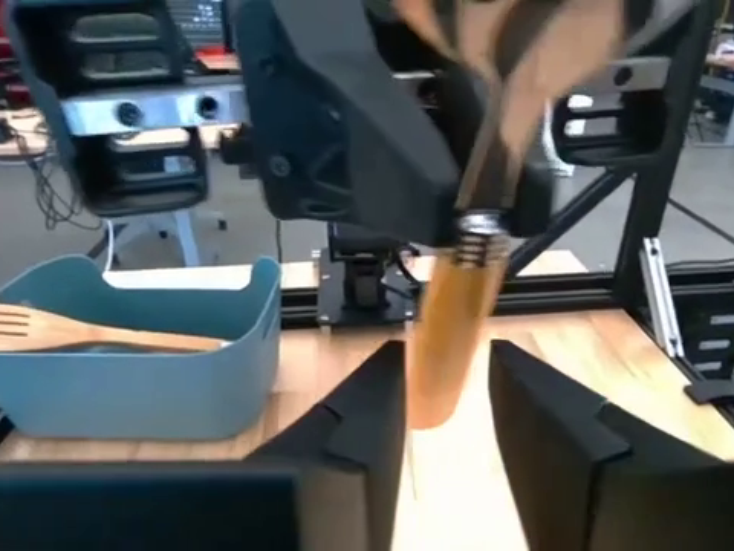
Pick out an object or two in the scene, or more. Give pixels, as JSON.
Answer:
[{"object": "pale wooden handle", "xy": [450, 337]}]

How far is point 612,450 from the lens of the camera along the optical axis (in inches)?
2.28

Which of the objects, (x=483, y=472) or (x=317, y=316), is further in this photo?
(x=317, y=316)

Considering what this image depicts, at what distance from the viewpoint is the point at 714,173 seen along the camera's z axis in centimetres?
390.5

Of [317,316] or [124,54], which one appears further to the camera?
[317,316]

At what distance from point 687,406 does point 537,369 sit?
539 millimetres

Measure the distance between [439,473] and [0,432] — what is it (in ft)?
1.40

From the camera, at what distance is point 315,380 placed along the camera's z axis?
1.862 ft

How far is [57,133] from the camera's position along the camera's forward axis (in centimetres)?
13.1

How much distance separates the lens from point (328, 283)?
70.1cm

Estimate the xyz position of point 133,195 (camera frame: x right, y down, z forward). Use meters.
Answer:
(-0.069, -0.024, 0.153)

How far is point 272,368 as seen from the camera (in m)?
0.54

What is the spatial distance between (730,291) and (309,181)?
76.1 centimetres

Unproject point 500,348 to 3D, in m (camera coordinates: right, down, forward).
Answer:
(0.028, 0.015, 0.100)

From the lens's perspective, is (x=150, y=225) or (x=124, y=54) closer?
(x=124, y=54)

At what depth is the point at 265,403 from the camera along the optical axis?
1.733ft

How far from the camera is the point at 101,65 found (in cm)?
13.7

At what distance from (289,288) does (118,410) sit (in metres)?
0.29
